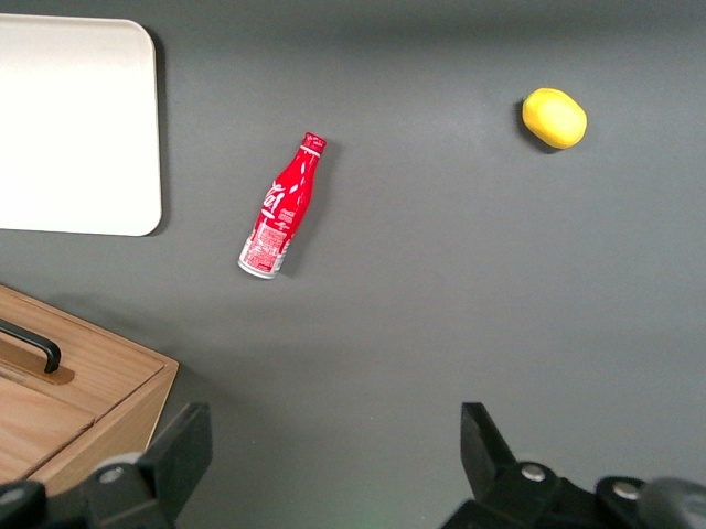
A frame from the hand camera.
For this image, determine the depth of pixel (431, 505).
630 mm
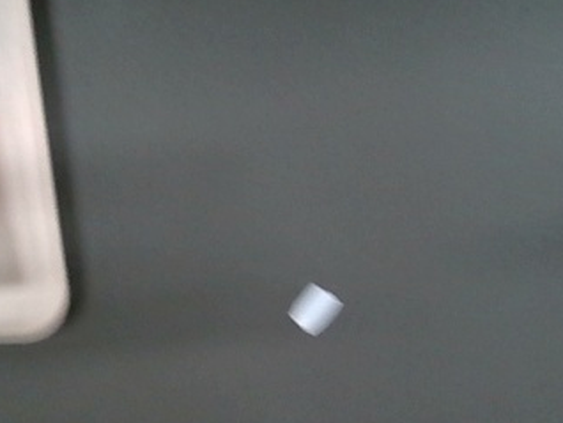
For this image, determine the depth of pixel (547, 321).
442 mm
